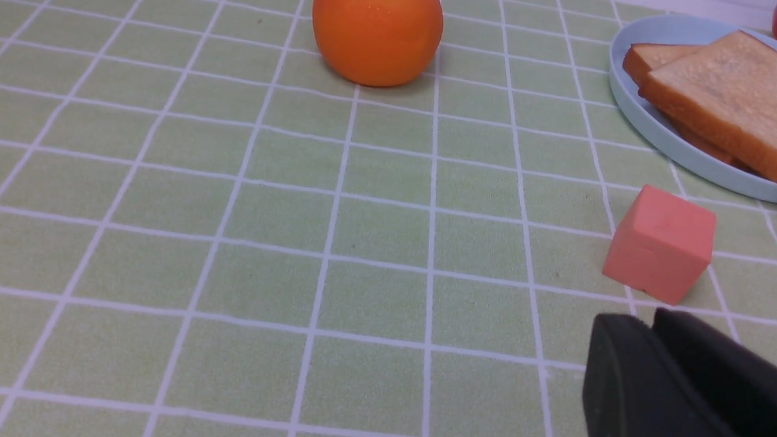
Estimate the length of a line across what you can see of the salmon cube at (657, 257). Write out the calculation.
Physical size ≈ 4.7 cm
Endpoints: (643, 291), (683, 200)
Size in pixels = √((683 − 643)² + (291 − 200)²) = 99 px
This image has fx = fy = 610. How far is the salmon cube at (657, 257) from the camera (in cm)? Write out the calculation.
Depth = focal length × physical size / size in pixels = 610 × 4.7 / 99 = 29.0 cm
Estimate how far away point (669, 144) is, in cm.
36.1
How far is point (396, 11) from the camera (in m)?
0.34
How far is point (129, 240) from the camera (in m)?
0.26
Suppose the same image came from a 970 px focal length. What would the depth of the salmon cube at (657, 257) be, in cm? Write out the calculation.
Depth = focal length × physical size / size in pixels = 970 × 4.7 / 99 = 46.1 cm
